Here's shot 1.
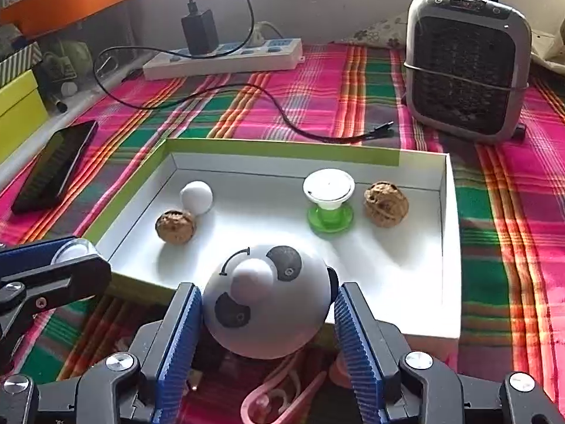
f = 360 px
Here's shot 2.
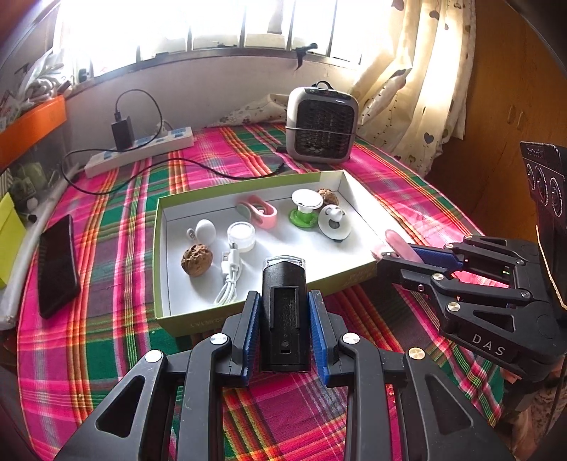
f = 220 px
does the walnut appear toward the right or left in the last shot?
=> left
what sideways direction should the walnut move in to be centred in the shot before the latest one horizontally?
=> left
